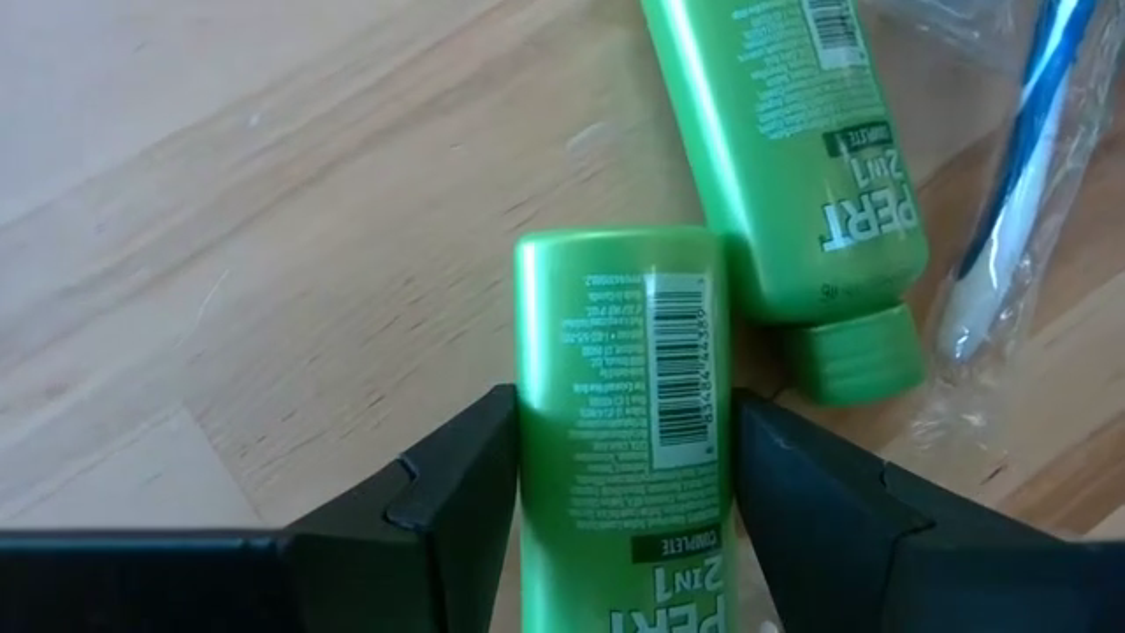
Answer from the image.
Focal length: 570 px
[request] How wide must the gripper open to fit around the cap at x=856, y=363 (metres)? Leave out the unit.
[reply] 0.014
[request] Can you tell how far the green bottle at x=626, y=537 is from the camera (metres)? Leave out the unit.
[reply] 0.085
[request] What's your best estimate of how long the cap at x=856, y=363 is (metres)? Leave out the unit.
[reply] 0.021
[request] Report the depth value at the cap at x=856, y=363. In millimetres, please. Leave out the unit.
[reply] 96
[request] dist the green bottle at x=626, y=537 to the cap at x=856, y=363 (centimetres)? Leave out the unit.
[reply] 4.9
